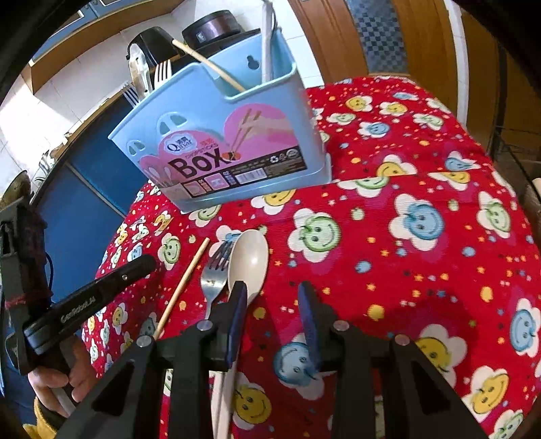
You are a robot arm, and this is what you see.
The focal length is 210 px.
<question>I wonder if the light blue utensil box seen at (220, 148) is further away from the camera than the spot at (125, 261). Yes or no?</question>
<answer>No.</answer>
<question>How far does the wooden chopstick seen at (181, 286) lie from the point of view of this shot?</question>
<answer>16.8 centimetres.</answer>
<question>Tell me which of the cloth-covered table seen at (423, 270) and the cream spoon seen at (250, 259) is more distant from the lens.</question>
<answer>The cream spoon.</answer>
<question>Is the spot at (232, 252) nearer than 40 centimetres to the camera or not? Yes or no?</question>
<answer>Yes.</answer>
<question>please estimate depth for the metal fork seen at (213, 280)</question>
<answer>14.9 centimetres.</answer>
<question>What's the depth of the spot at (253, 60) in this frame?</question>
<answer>13.1 centimetres.</answer>
